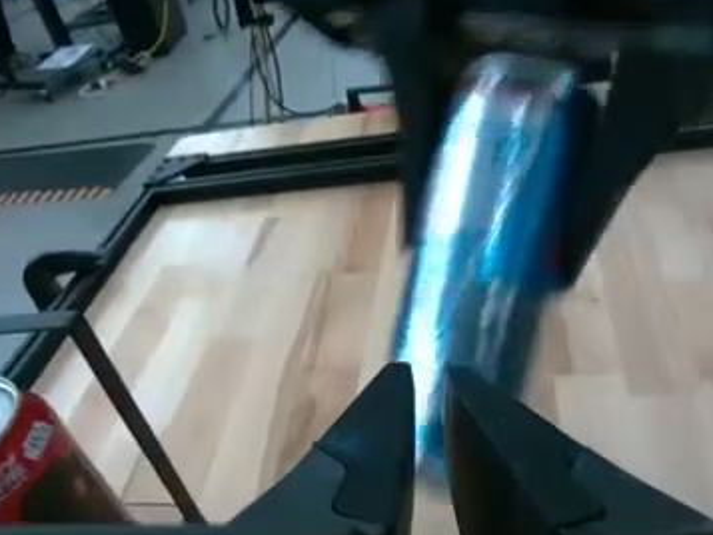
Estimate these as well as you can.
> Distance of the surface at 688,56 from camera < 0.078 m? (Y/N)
N
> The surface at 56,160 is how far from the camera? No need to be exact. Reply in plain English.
The estimated depth of the surface at 56,160 from the camera is 3.18 m.
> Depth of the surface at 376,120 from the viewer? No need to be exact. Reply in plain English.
The camera sees the surface at 376,120 at a depth of 0.78 m.
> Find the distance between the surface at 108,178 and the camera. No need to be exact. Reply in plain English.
In camera coordinates, the surface at 108,178 has a depth of 2.89 m.
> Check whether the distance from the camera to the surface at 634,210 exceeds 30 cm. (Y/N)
Y
